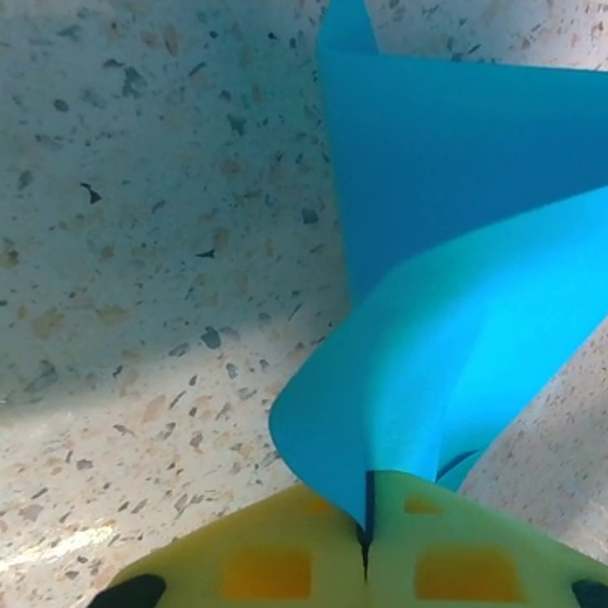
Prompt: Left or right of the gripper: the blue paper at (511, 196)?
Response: Right

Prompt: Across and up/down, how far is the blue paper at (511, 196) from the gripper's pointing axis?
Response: Right by 1.9 cm / up by 4.3 cm

